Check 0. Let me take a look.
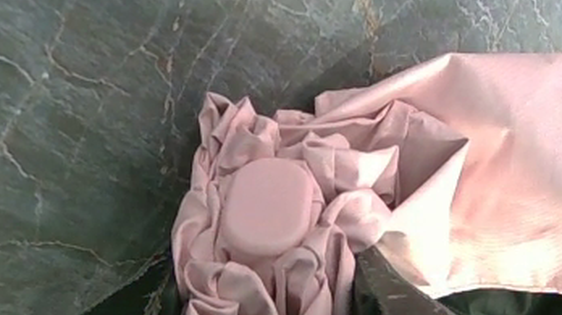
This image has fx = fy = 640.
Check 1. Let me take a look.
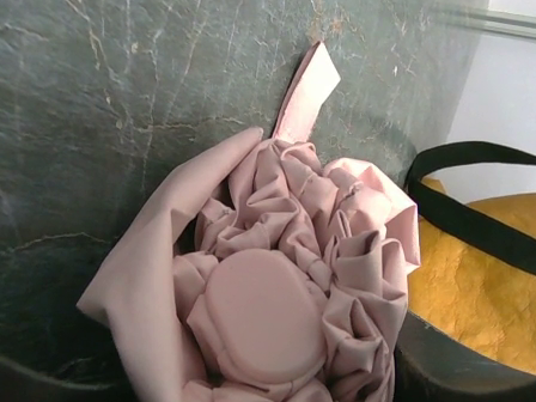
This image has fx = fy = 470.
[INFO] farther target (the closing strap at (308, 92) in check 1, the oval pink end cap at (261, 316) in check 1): the closing strap
